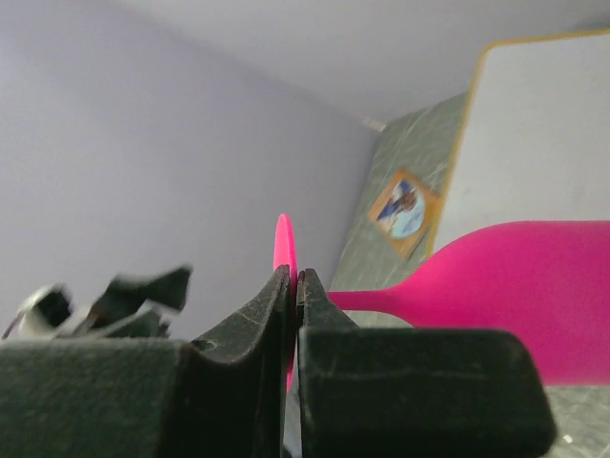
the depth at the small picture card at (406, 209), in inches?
I'd estimate 29.7 in.
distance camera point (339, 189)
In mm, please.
Looks like 988 mm.
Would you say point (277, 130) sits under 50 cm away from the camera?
no
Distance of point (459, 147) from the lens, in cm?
Estimated at 45.6 cm.
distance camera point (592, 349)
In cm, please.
Estimated at 14.1 cm.
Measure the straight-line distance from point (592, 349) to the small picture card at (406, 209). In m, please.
Somewhere around 0.626 m.
